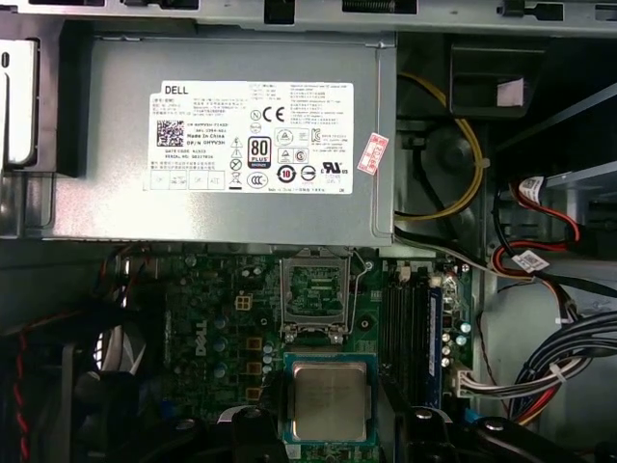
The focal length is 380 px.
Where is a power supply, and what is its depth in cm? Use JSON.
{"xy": [223, 145], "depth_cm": 14.4}
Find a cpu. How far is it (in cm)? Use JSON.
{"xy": [330, 399], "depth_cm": 15.3}
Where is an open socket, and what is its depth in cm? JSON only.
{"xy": [313, 290], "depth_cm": 28.5}
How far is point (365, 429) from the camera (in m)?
0.15
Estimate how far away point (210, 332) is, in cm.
28.4
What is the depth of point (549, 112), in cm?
23.2
